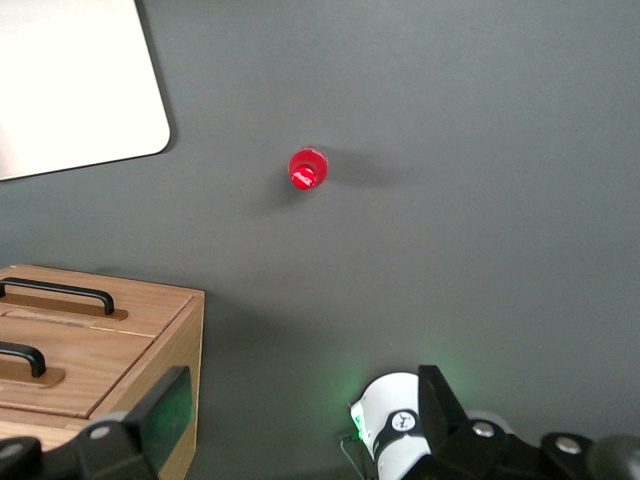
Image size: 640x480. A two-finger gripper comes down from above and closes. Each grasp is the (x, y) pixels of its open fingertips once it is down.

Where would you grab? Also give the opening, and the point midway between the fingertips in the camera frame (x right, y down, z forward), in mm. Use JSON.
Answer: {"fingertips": [[301, 145], [313, 198]], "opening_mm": 76, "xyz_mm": [-24, -97, 548]}

